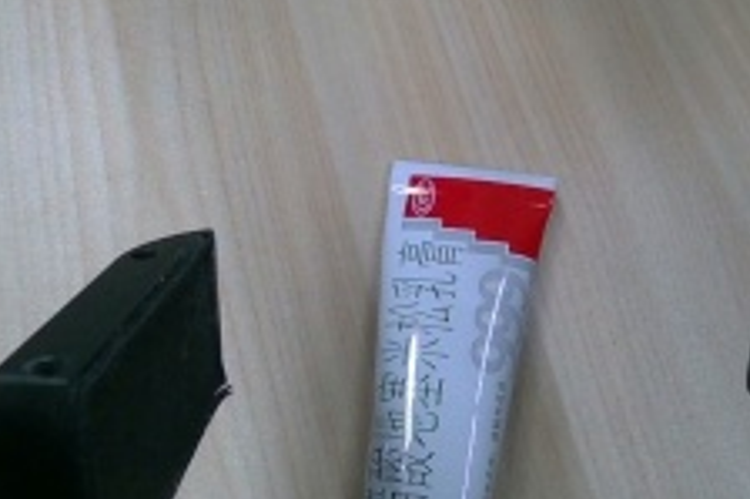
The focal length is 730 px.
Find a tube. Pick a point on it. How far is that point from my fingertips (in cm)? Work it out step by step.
Where the fingertips would meet: pixel (471, 273), depth ≈ 11.2 cm
Tube: pixel (453, 403), depth ≈ 12.6 cm
Forward = object depth - fingertip depth = 12.6 - 11.2 = 1.4 cm
Right of the fingertips ≈ -0.2 cm
Down from the fingertips ≈ 2.4 cm
Straight-line distance = √(forward² + right² + down²) = √(1.4² + (-0.2)² + 2.4²) = 2.8 cm
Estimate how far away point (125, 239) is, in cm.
15.0
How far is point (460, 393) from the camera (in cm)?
12.7
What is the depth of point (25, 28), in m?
0.16
